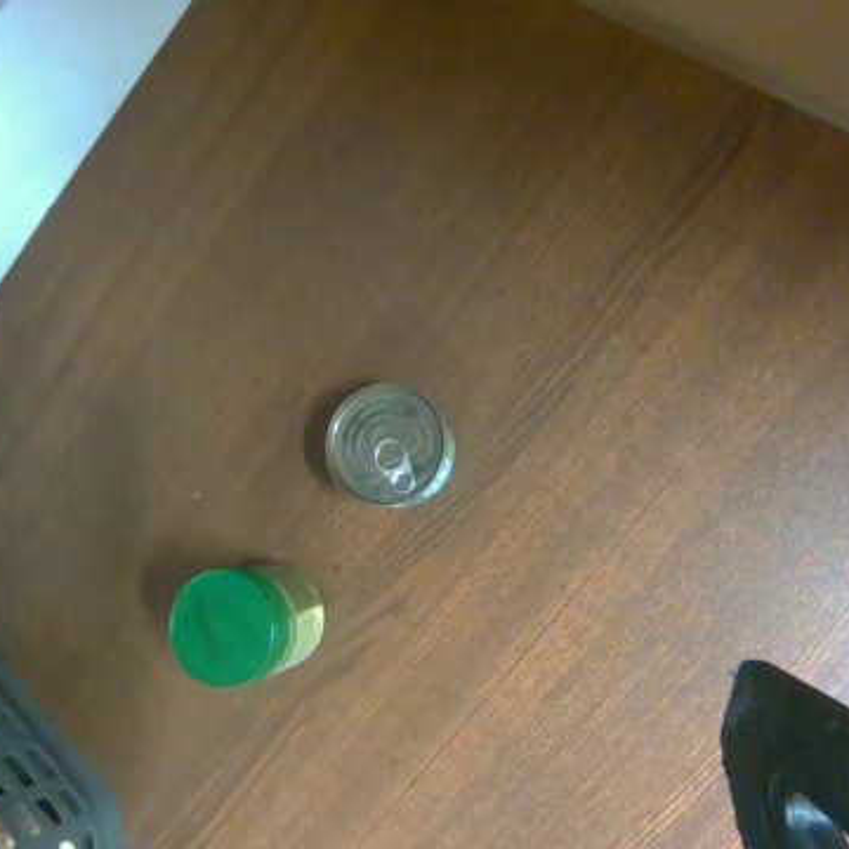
camera depth of the green-lidded jar at (251, 614): 42.2 cm.
lateral gap to the green-lidded jar at (251, 614): Left by 4.8 cm.
